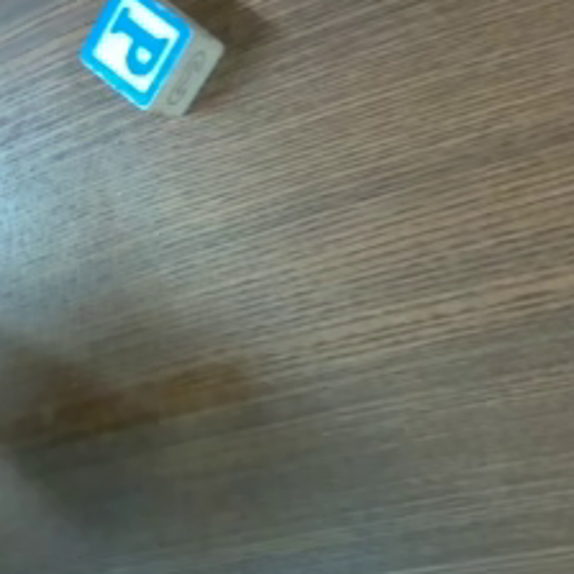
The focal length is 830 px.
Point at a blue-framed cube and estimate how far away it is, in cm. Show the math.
Position in the image: (155, 52)
Edge pixels: (98, 18), (200, 86)
Span in pixels = √((200 − 98)² + (86 − 18)²) = 123 px
Physical span ≈ 3.8 cm
Distance from the camera = focal length × physical span ÷ span in pixels = 830 × 3.8 ÷ 123 = 25.6 cm
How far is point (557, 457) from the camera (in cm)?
28.4
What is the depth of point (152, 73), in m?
0.262
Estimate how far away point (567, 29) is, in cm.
25.7
